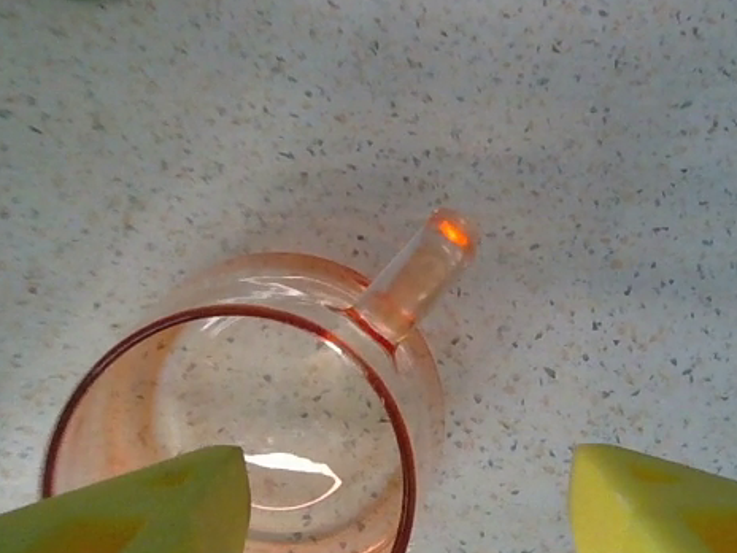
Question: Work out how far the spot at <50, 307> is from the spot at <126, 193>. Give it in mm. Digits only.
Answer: 46

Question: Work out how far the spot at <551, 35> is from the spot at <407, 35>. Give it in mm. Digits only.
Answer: 52

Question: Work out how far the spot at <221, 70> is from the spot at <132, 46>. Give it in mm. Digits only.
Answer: 32

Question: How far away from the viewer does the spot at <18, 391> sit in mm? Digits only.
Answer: 213

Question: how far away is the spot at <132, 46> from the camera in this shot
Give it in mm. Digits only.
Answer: 215

